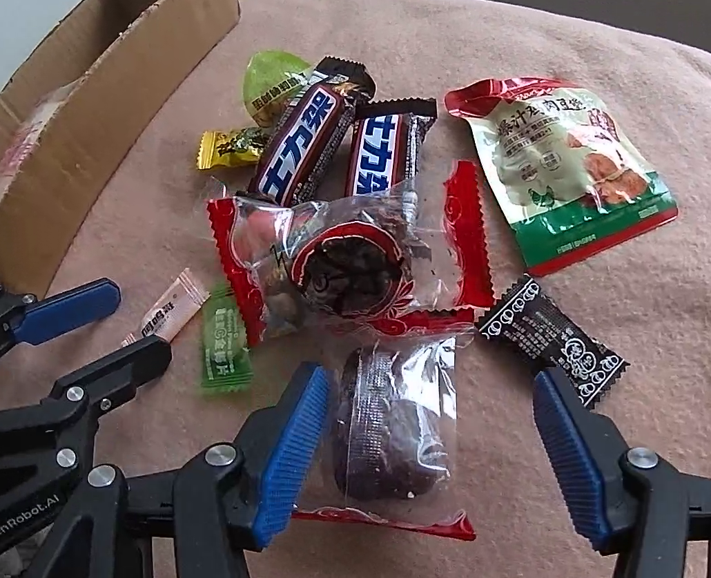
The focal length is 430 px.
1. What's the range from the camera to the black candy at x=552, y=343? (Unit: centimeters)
Approximately 12.8 cm.
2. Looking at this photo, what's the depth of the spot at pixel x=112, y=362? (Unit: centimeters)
About 14.2 cm.
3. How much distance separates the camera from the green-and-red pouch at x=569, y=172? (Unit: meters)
That's 0.149 m.
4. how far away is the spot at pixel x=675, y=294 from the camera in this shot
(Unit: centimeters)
Depth: 12.9 cm.
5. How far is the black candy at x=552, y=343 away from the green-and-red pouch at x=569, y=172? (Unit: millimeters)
That's roughly 71 mm.
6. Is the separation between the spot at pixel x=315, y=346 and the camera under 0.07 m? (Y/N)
N
